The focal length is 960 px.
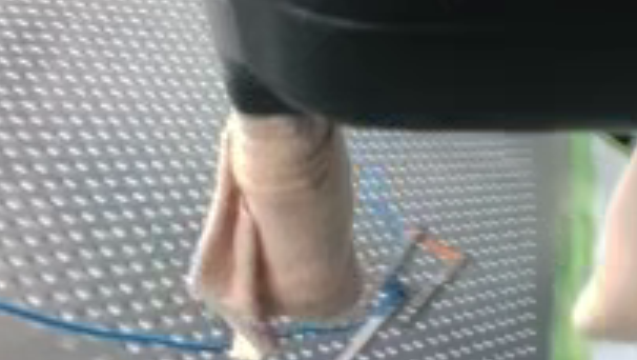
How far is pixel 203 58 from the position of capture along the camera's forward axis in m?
0.820

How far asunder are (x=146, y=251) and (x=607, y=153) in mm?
648

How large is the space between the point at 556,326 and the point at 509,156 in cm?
23.2

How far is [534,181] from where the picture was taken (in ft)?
3.128

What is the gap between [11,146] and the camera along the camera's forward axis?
63.8 centimetres

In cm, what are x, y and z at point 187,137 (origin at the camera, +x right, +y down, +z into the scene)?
(-9.7, -3.1, 73.2)

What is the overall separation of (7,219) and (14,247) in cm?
2.2

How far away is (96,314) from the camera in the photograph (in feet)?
1.877

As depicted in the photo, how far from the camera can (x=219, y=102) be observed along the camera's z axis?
0.786 metres

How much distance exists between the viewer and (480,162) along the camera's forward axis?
3.044 feet

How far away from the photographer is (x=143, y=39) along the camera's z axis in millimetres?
797

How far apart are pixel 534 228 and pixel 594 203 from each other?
13.5 cm

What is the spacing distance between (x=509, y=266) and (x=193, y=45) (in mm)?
327

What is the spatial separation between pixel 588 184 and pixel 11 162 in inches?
24.16

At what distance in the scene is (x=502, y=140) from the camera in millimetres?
983

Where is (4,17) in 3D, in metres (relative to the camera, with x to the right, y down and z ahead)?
(-0.225, -0.117, 0.731)

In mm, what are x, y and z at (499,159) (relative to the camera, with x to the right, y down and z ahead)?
(182, -21, 951)

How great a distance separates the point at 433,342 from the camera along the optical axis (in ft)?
2.284

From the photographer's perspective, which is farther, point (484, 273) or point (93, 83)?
point (484, 273)
